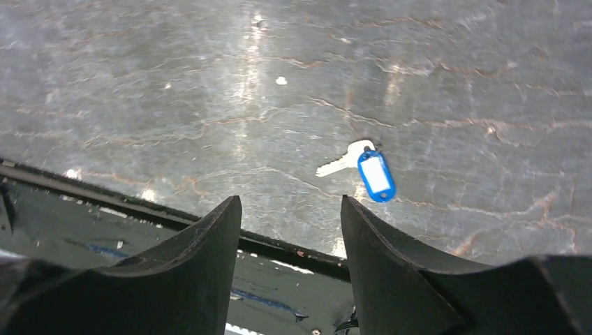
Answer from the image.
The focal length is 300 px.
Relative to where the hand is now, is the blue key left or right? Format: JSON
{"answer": "right"}
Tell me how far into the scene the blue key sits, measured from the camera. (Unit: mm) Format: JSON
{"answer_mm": 242}
